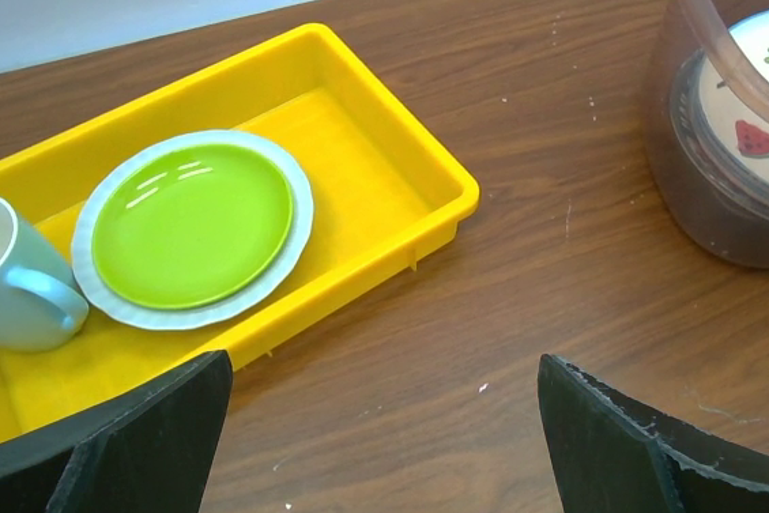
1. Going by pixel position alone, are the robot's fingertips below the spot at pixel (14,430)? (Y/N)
N.
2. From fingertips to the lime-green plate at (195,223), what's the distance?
The gap is 308 millimetres.
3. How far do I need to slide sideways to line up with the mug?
From here, 234 millimetres to the left.
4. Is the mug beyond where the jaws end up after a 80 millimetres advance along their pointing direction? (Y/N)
Y
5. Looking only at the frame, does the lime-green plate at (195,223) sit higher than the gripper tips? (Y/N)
Y.
